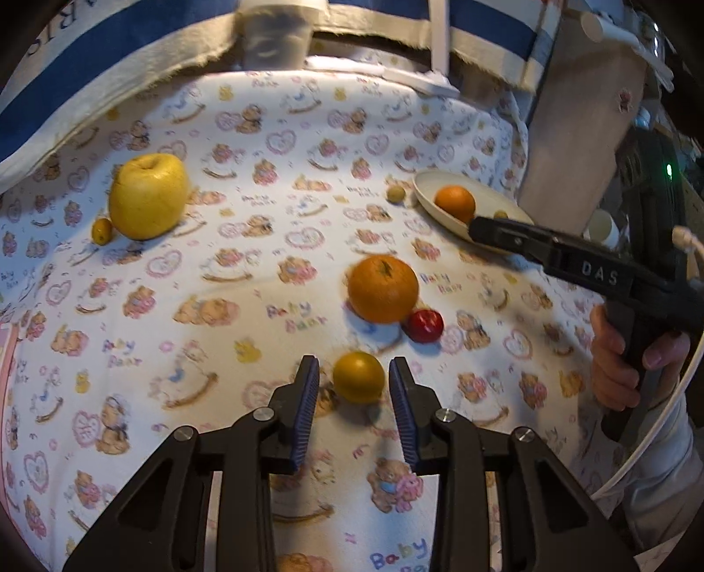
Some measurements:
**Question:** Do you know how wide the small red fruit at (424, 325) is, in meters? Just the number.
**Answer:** 0.029

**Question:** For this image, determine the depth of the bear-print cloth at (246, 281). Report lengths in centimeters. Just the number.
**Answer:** 19.6

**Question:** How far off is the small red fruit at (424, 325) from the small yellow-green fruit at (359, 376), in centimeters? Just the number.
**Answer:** 6.7

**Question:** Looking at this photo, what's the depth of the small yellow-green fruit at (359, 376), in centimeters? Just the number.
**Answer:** 13.0

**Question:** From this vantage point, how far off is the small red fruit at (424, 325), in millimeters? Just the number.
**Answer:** 175

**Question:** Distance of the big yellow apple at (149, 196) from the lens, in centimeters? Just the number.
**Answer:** 17.4

